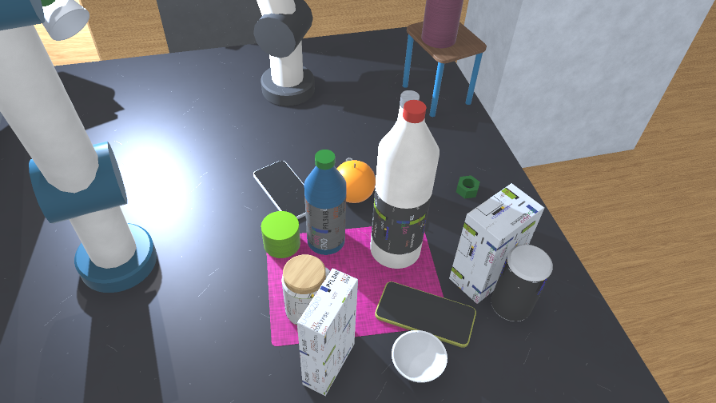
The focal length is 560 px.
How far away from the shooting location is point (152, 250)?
3.031 feet

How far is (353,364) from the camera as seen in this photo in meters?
0.838

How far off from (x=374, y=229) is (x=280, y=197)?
21.6cm

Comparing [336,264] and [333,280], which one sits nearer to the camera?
[333,280]

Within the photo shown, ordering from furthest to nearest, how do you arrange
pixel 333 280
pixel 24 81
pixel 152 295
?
pixel 152 295
pixel 333 280
pixel 24 81

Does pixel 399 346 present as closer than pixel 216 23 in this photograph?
Yes

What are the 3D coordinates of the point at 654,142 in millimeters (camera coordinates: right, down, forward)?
(1250, -247, 2377)

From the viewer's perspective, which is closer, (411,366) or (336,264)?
(411,366)

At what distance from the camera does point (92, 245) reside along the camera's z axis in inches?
33.49

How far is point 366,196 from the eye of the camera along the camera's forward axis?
101.7cm

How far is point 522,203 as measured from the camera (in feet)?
2.743

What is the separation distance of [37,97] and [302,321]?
15.12 inches

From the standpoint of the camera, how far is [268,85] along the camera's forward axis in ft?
3.999

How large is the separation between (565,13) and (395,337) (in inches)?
51.14

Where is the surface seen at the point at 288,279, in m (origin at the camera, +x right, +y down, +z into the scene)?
(-0.100, 0.111, 0.805)

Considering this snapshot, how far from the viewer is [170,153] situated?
112.1 cm

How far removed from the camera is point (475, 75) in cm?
119.6

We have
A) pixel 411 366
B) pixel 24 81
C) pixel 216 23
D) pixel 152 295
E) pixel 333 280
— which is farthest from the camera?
pixel 216 23

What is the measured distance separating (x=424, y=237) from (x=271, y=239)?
27.2 cm

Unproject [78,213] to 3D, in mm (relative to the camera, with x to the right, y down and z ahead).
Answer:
(-387, 17, 781)

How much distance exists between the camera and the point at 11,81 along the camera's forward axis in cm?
56.9

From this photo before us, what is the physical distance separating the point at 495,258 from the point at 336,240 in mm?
267

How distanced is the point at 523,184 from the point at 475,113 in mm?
221
